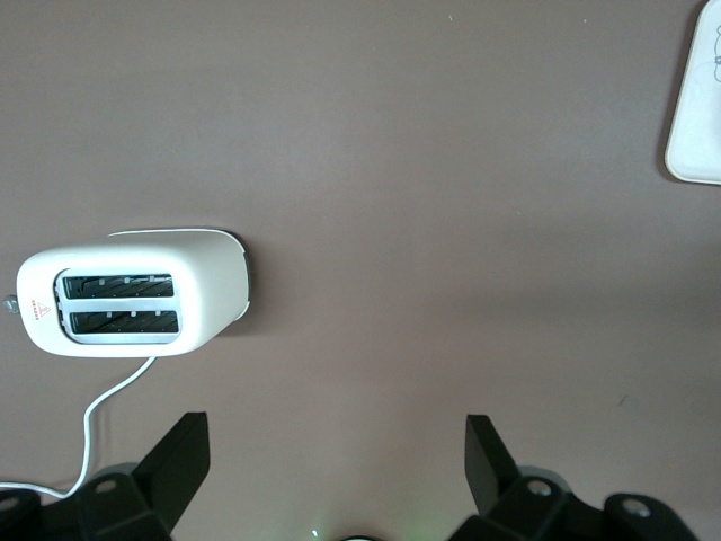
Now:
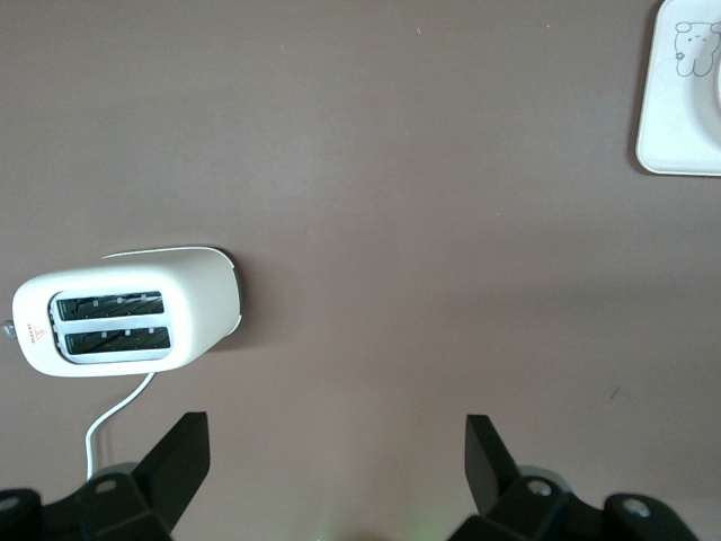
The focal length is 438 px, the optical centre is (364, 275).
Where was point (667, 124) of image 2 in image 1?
[699, 130]
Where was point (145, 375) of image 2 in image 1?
[149, 358]
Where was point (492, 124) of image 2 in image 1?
[519, 120]
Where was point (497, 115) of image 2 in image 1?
[525, 111]
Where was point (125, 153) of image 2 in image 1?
[137, 128]
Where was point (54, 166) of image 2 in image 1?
[63, 137]
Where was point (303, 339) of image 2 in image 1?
[311, 330]
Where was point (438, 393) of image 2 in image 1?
[445, 391]
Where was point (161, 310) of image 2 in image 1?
[171, 293]
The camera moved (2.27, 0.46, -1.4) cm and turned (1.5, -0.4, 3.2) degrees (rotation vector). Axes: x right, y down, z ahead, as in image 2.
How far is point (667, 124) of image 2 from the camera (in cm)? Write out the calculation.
Same point in image 1: (699, 130)
Lens distortion: small
Without the rotation = (699, 130) rotated by (-1.5, 0.4, -3.2) degrees = (693, 123)
Parallax in x = 693 - 667 = 26 px
Pixels from centre = 693 - 364 = 329 px
Depth = (focal length × move right - pixels from centre × move ahead) / parallax = (438 × 2.27 - 329 × (-1.4)) / 26 = (994.26 - (-460.6)) / 26 = 1454.86 / 26 = 56.0 cm
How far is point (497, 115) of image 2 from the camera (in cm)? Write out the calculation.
Same point in image 1: (525, 111)
Lens distortion: small
Without the rotation = (525, 111) rotated by (-1.5, 0.4, -3.2) degrees = (518, 115)
Parallax in x = 518 - 497 = 21 px
Pixels from centre = 518 - 364 = 154 px
Depth = (focal length × move right - pixels from centre × move ahead) / parallax = (438 × 2.27 - 154 × (-1.4)) / 21 = (994.26 - (-215.6)) / 21 = 1209.86 / 21 = 57.6 cm
